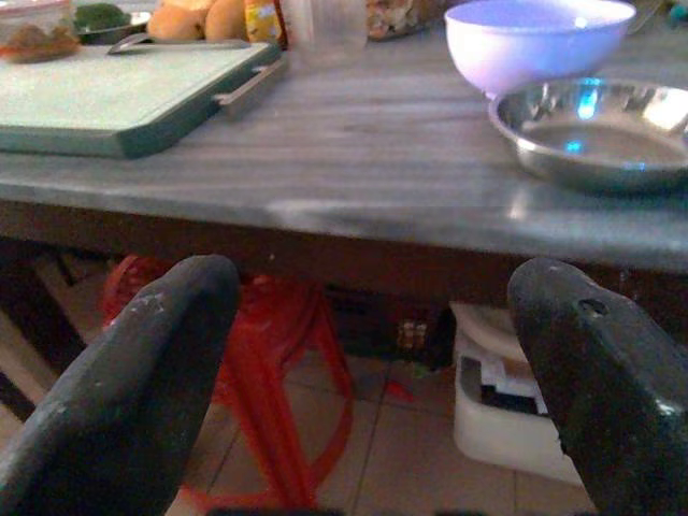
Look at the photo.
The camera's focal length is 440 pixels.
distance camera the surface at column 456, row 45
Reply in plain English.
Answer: Looking through the camera, the surface at column 456, row 45 is about 13.4 inches away.
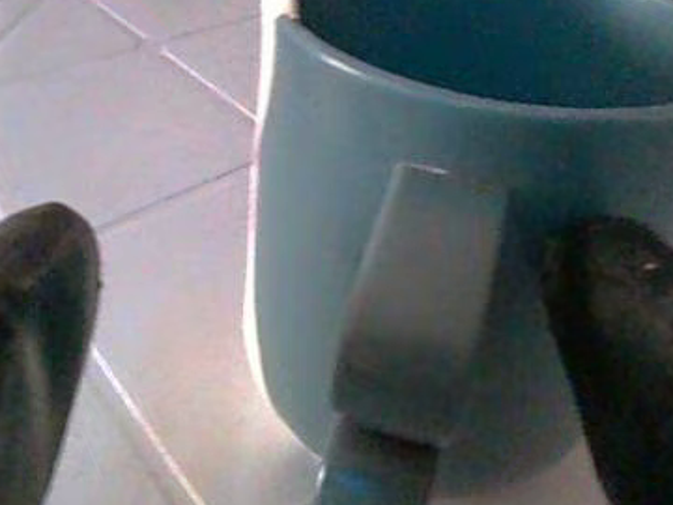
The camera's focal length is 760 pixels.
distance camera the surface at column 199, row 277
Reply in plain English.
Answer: Looking through the camera, the surface at column 199, row 277 is about 8.1 inches away.
